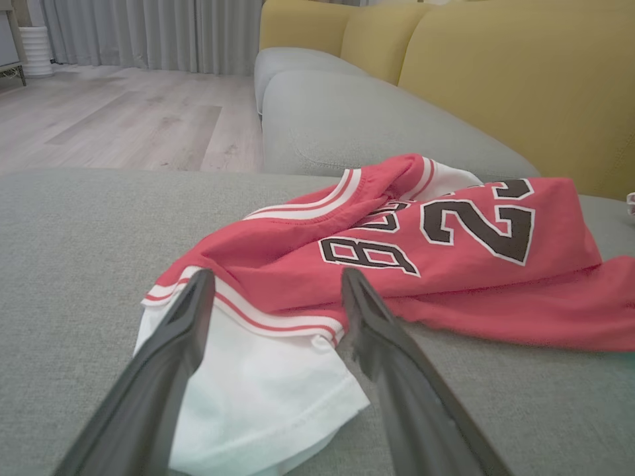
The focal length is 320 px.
Tell me which of the spot at pixel [426, 414] and the spot at pixel [578, 243] is more distant from the lens.
spot at pixel [578, 243]
Checking: how far is the spot at pixel [626, 68] from my camera right now (cm)? Number only.
63.9
How far off is the spot at pixel [567, 120] from whoever took this picture (cm)? Number only.
74.3
From where the camera stands, is the spot at pixel [634, 129] or the spot at pixel [164, 59] closer?
spot at pixel [634, 129]
